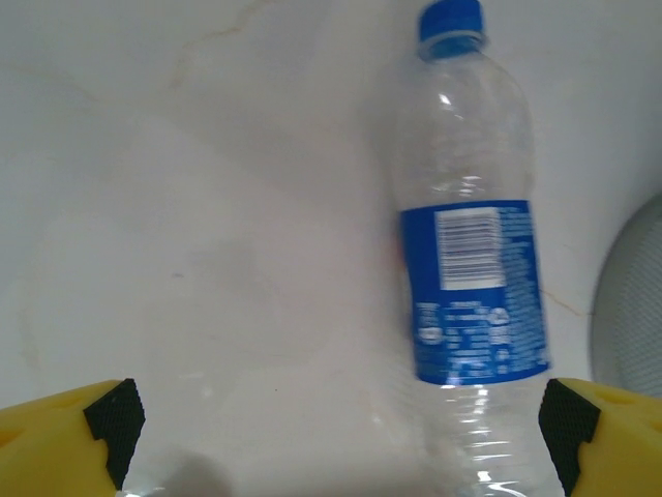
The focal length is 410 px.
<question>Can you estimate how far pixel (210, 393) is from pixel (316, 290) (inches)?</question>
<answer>2.7 inches</answer>
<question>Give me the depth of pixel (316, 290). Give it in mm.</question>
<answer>203 millimeters</answer>
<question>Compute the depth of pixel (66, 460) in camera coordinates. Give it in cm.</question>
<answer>7.1 centimeters</answer>
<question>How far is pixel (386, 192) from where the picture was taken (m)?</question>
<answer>0.213 meters</answer>
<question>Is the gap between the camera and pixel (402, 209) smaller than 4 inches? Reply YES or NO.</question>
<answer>NO</answer>
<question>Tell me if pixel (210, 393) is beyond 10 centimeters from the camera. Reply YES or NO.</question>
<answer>YES</answer>
